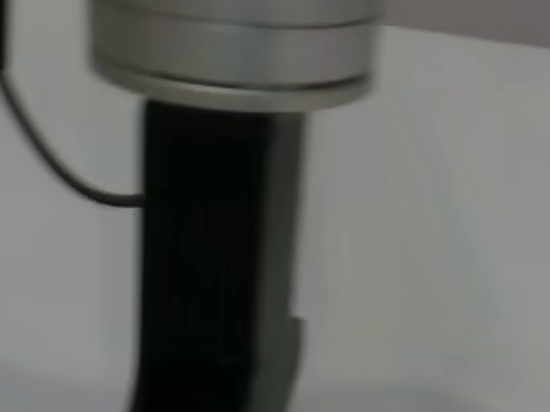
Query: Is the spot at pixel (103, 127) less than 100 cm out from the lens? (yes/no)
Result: yes
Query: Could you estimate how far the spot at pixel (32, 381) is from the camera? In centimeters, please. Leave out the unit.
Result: 41
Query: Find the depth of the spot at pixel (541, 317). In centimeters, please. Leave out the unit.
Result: 51
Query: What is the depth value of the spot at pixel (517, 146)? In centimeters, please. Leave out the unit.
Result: 62
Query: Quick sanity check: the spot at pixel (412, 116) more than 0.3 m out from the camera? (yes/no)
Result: yes
